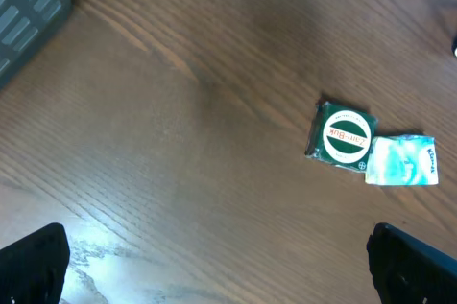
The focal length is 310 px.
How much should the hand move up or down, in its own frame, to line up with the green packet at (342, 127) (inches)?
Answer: Go 2.7 inches down.
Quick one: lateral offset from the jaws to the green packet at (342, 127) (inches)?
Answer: Close to 5.3 inches to the right.
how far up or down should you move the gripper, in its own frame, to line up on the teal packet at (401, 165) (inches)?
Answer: You'd move 4.2 inches down.
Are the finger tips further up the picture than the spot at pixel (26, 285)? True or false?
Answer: True.
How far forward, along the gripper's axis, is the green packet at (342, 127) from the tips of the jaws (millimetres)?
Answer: Still 230 millimetres.
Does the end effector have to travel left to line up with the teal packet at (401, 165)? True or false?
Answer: False
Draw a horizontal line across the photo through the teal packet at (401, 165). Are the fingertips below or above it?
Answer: The fingertips appear below the teal packet at (401, 165) in the photo.
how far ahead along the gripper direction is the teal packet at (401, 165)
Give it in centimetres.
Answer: Approx. 21.3 centimetres.
